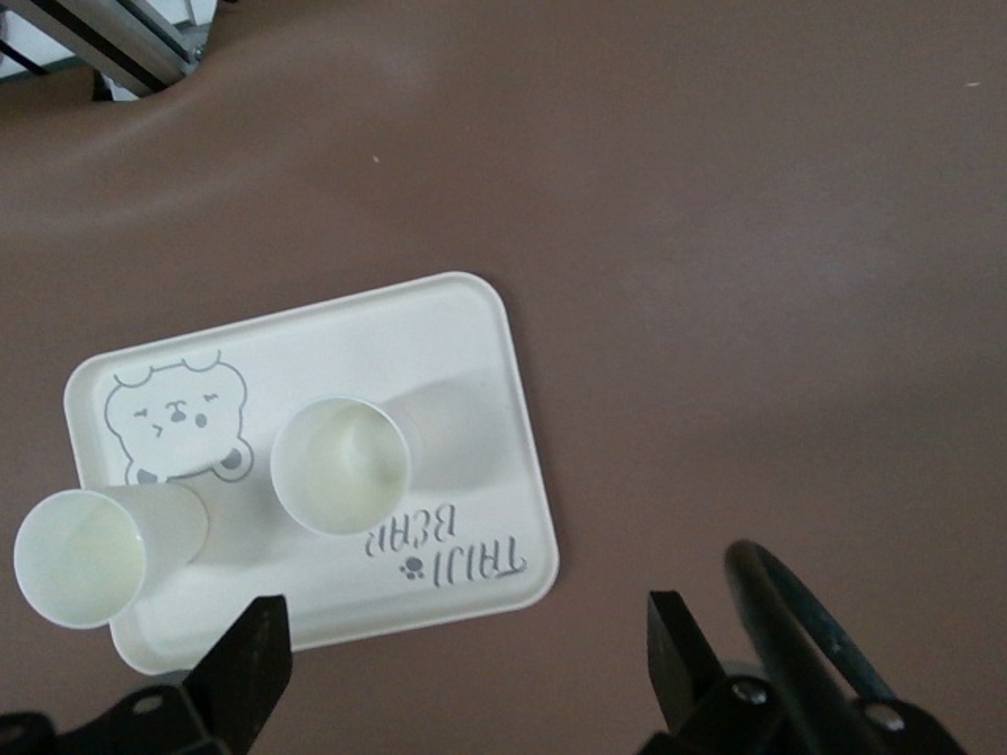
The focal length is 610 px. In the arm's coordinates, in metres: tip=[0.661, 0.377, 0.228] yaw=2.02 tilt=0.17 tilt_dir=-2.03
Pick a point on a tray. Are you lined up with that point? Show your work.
Tray: pixel (417, 346)
Spot straight below the gripper: (525, 477)
Gap right in the image ≈ -0.069 m
Gap up in the image ≈ 0.087 m
Image right, in the arm's axes = (cos(yaw), sin(yaw)) = (cos(2.02), sin(2.02)) = (-0.434, 0.901)
Image up, in the arm's axes = (-sin(yaw), cos(yaw)) = (-0.901, -0.434)
Move = gap right · image right + gap up · image up = -0.069 · (-0.434, 0.901) + 0.087 · (-0.901, -0.434) = (-0.048, -0.100) m
New position = tip + move = (0.661, 0.377) + (-0.048, -0.100) = (0.613, 0.277) m
Distance to move = √((-0.048)² + (-0.100)²) = 0.111 m
Lined up (within 0.02 m)? 0.111 ≥ 0.02, so no
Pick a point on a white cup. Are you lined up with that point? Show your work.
White cup: pixel (340, 464)
Spot straight below the gripper: (525, 477)
Gap right in the image ≈ -0.123 m
Gap up in the image ≈ 0.009 m
Image right, in the arm's axes = (cos(yaw), sin(yaw)) = (cos(2.02), sin(2.02)) = (-0.434, 0.901)
Image up, in the arm's axes = (-sin(yaw), cos(yaw)) = (-0.901, -0.434)
Move = gap right · image right + gap up · image up = -0.123 · (-0.434, 0.901) + 0.009 · (-0.901, -0.434) = (0.045, -0.115) m
New position = tip + move = (0.661, 0.377) + (0.045, -0.115) = (0.706, 0.262) m
Distance to move = √(0.045² + (-0.115)²) = 0.123 m
Lined up (within 0.02 m)? 0.123 ≥ 0.02, so no
